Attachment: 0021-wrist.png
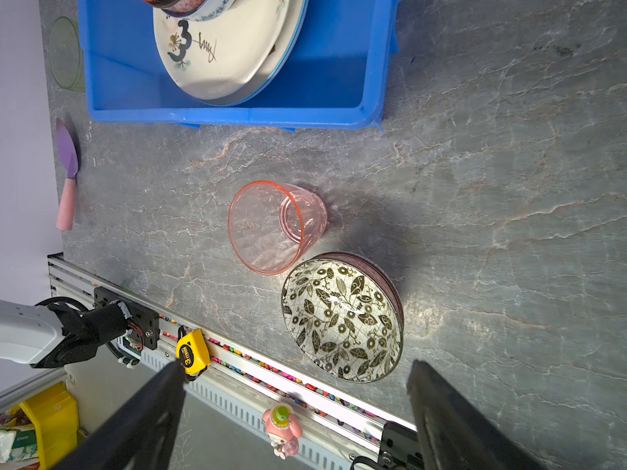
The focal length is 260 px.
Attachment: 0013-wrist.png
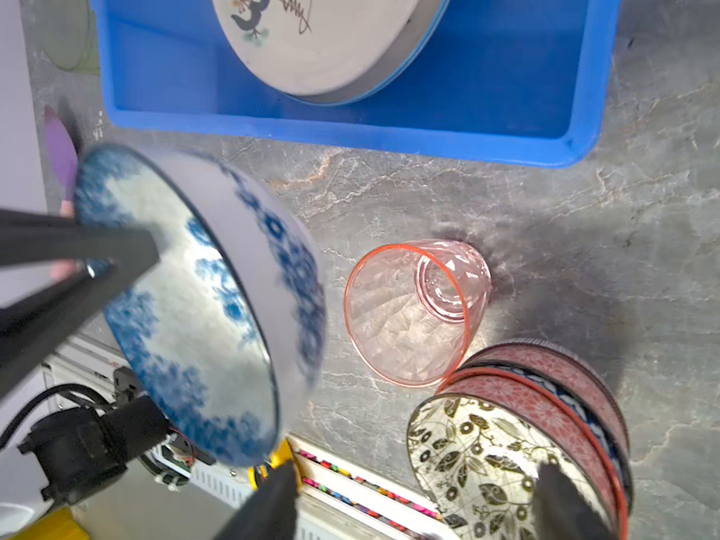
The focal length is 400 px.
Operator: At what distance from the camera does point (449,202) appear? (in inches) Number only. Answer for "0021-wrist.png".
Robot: 10.3
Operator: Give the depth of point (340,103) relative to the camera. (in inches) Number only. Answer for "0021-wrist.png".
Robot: 11.0
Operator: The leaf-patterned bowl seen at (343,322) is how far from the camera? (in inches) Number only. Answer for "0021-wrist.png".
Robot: 11.6
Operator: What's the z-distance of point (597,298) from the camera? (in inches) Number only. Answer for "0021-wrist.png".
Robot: 9.1
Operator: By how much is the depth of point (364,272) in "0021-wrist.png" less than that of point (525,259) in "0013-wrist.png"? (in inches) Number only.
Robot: 2.3
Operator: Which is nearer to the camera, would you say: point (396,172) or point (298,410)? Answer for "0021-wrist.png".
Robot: point (396,172)
